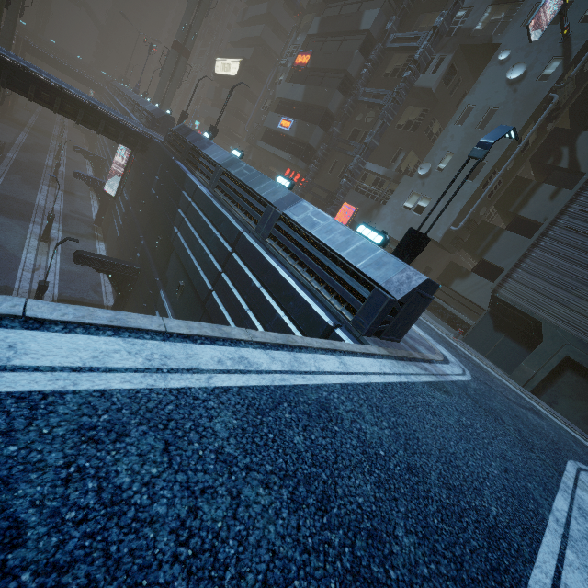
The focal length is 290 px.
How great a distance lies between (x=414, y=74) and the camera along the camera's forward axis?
20.8 meters

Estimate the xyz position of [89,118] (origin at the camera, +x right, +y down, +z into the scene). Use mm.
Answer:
(-15014, -12923, 21594)

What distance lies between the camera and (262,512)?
7.26 ft

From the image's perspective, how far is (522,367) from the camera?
13328 millimetres

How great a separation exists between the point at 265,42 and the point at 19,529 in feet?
178

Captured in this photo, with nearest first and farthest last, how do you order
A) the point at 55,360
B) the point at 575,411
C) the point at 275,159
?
the point at 55,360 < the point at 575,411 < the point at 275,159

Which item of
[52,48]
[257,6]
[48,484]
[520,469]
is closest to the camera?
[48,484]

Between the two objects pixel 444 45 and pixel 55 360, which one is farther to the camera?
pixel 444 45

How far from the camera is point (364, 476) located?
10.2 ft

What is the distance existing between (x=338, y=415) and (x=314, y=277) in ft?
18.1

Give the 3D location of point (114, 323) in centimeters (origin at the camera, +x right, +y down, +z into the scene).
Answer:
(-187, 31, 306)

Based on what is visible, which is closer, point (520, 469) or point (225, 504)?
point (225, 504)

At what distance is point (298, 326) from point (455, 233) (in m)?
15.8

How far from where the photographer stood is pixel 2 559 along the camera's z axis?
1.37 meters

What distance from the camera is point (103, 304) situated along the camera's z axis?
22.1 meters

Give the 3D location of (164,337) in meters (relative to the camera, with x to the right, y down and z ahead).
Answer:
(-1.48, 0.50, 3.37)

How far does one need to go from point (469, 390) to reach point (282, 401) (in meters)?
7.12

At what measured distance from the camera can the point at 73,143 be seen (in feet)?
187

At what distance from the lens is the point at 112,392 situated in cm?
240

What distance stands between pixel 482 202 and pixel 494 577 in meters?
20.9

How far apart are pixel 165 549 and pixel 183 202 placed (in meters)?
17.1

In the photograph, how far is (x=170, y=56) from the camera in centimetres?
3756

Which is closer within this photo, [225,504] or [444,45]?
[225,504]
